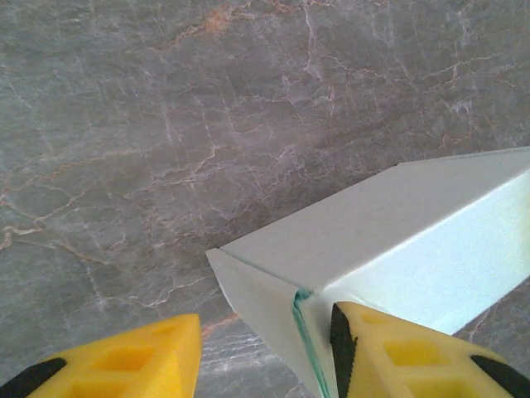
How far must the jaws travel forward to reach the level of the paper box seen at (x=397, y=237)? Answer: 0.026m
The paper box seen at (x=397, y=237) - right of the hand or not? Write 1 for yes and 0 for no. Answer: 1
